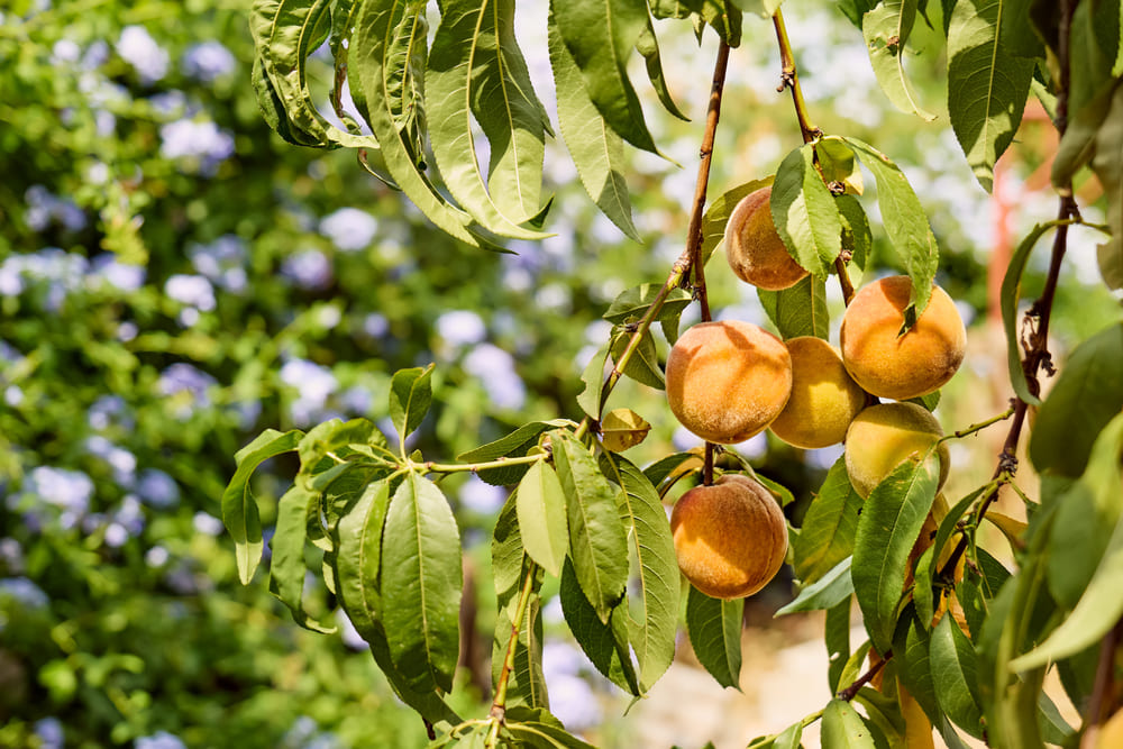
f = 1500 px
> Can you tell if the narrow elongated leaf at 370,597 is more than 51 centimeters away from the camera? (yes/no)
yes
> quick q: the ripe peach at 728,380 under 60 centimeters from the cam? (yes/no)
no
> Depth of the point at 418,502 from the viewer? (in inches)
~28 inches
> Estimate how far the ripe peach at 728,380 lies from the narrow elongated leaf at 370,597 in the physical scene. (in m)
~0.22 meters
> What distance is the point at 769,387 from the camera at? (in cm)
~79 centimeters
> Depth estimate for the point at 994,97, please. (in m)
~0.76 meters
